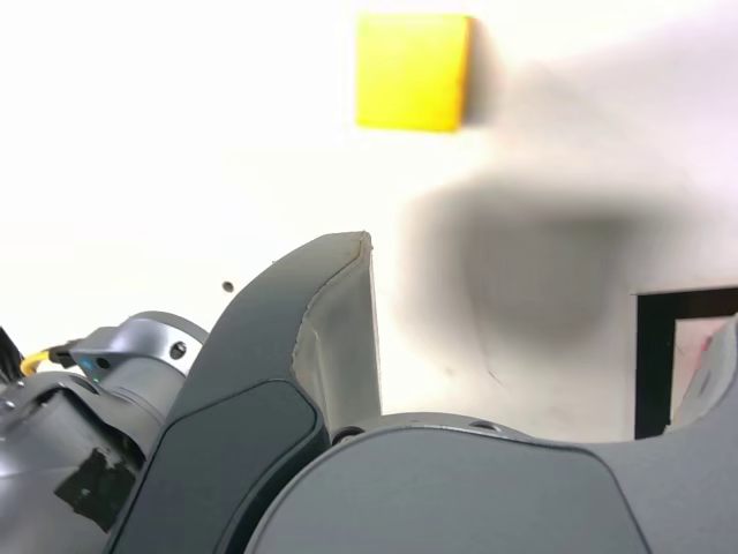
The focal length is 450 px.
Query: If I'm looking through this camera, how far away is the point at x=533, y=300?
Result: The camera is 9.4in from the point at x=533, y=300.
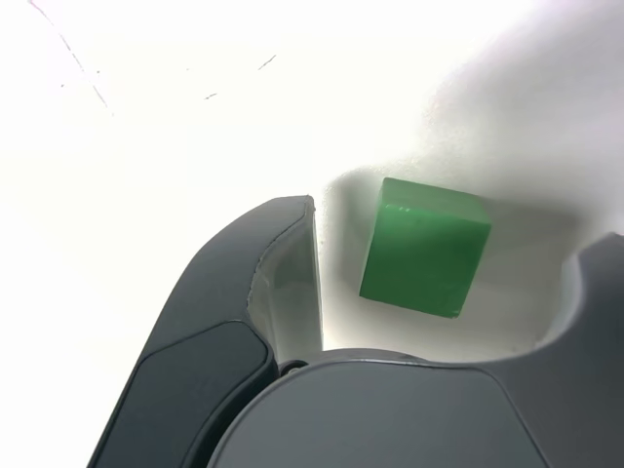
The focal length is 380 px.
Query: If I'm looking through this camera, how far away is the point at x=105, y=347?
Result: The camera is 9.8in from the point at x=105, y=347.
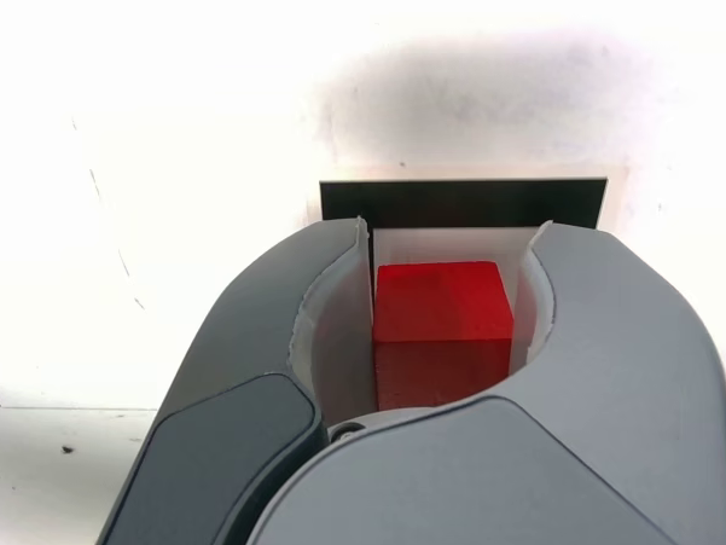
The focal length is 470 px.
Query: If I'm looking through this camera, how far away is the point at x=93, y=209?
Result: The camera is 6.7in from the point at x=93, y=209.
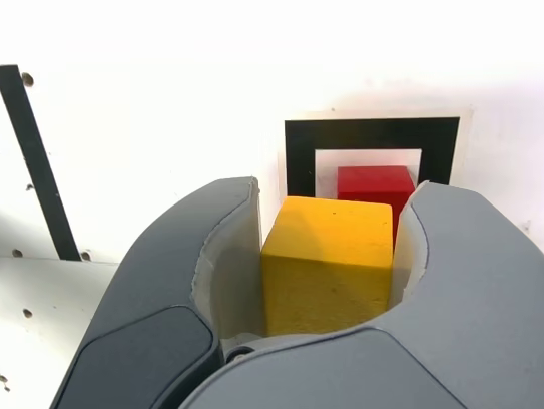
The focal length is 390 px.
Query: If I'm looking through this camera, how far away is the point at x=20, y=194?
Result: The camera is 11.4in from the point at x=20, y=194.
